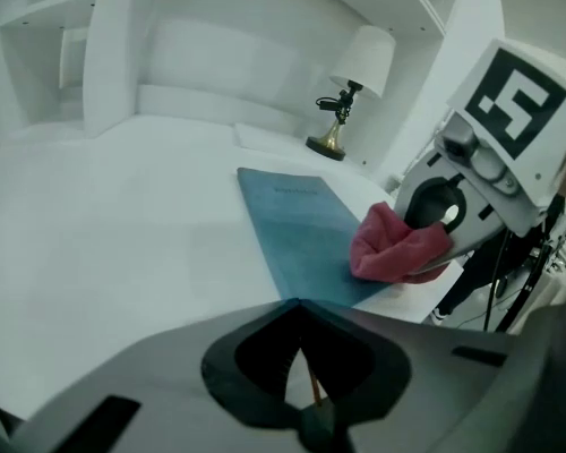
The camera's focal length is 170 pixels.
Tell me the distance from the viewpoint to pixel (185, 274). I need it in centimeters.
Approximately 11.0 centimeters
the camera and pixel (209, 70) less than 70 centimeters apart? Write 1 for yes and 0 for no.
1
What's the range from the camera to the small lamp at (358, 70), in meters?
Approximately 0.305 meters
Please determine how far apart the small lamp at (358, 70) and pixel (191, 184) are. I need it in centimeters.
Approximately 46.5 centimeters
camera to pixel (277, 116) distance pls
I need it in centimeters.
Approximately 49.3 centimeters
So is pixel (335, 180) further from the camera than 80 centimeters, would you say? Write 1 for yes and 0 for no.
0
